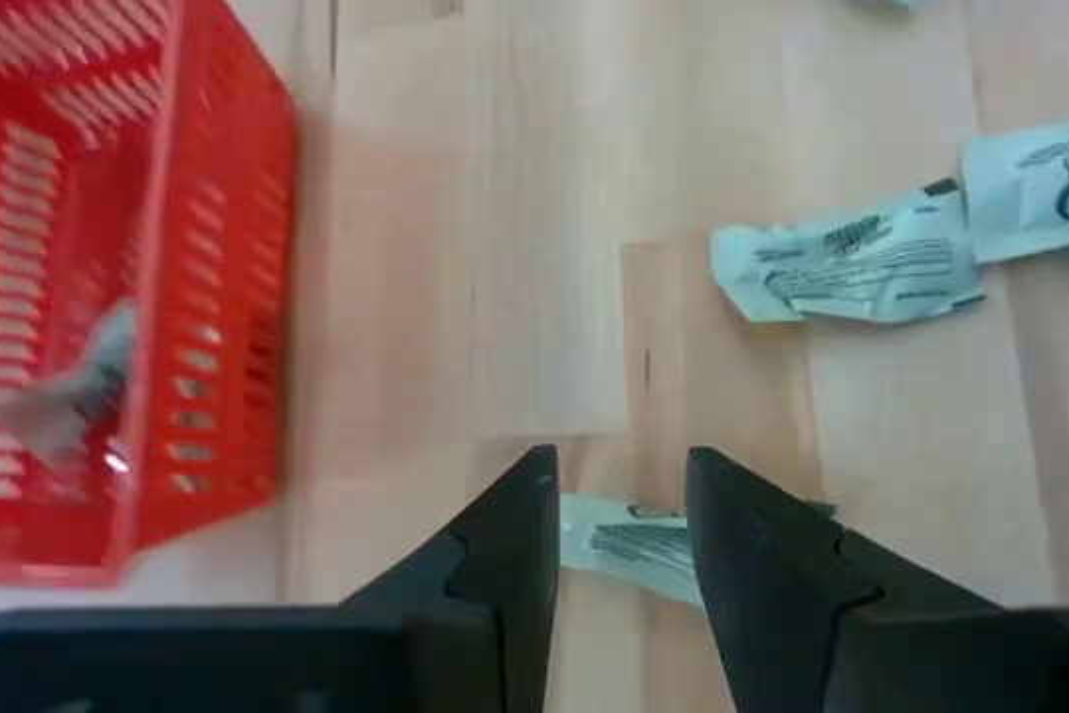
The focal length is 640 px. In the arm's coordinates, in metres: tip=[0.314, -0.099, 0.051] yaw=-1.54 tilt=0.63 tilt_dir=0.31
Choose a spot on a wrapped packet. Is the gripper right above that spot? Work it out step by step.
Wrapped packet: pixel (630, 541)
Spot straight below the gripper: (647, 490)
Gap right in the image ≈ -0.005 m
Gap up in the image ≈ -0.012 m
Image right, in the arm's axes = (cos(yaw), sin(yaw)) = (cos(-1.54), sin(-1.54)) = (0.031, -1.000)
Image up, in the arm's axes = (-sin(yaw), cos(yaw)) = (1.000, 0.031)
Move = gap right × image right + gap up × image up = -0.005 × (0.031, -1.000) + (-0.012) × (1.000, 0.031) = (-0.012, 0.005) m
Goal = tip + move = (0.314, -0.099) + (-0.012, 0.005) = (0.302, -0.094) m
Distance to move = √((-0.012)² + 0.005²) = 0.013 m
Lined up (within 0.02 m)? 0.013 < 0.02, so yes
